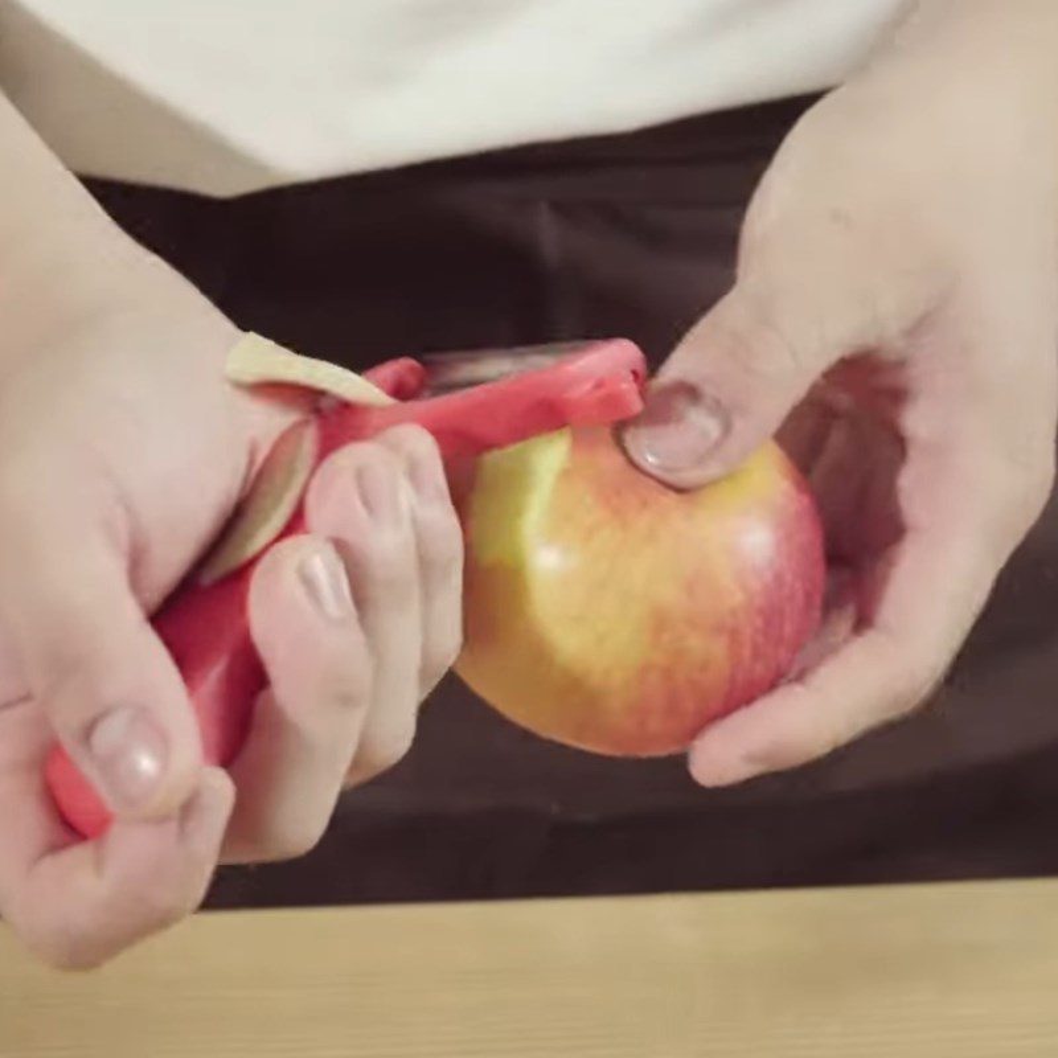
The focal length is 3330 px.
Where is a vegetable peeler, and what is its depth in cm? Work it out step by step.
Pixel: (405, 392)
Edge pixels: (50, 783), (622, 339)
Apparent span = √((622 − 50)² + (783 − 339)²) = 724 px
Actual span ≈ 14.9 cm
Distance from the camera = focal length × actual span ÷ apparent span = 3330 × 14.9 ÷ 724 = 68.5 cm
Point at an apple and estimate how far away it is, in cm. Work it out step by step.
Pixel: (631, 591)
Edge pixels: (464, 597), (821, 586)
Apparent span = √((821 − 464)² + (597 − 586)²) = 357 px
Actual span ≈ 7.7 cm
Distance from the camera = focal length × actual span ÷ apparent span = 3330 × 7.7 ÷ 357 = 71.8 cm
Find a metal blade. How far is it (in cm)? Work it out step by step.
Pixel: (491, 364)
Edge pixels: (426, 376), (590, 343)
Apparent span = √((590 − 426)² + (376 − 343)²) = 167 px
Actual span ≈ 3.7 cm
Distance from the camera = focal length × actual span ÷ apparent span = 3330 × 3.7 ÷ 167 = 73.8 cm
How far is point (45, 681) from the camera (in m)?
0.673
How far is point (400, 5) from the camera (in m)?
0.834
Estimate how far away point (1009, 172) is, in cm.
81.1
